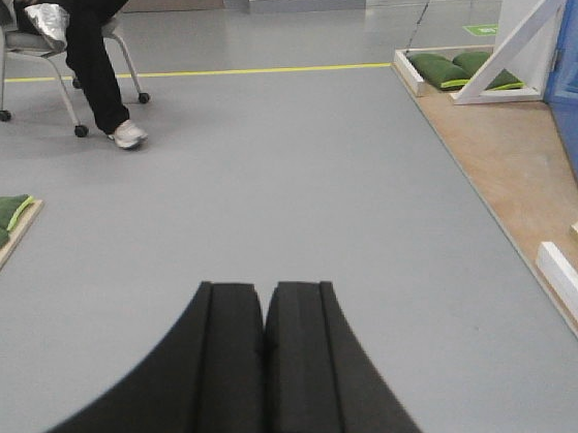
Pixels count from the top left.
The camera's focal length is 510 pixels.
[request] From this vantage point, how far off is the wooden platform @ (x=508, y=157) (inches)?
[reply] About 78in.
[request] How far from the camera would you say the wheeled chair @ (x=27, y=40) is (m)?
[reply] 2.21m, roughly.
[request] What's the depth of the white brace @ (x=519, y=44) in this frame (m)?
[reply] Somewhere near 2.27m.
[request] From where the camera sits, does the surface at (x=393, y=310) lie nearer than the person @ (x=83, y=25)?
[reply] Yep
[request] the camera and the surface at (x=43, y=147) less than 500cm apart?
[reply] Yep
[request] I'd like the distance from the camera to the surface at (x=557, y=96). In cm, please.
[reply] Close to 222cm.
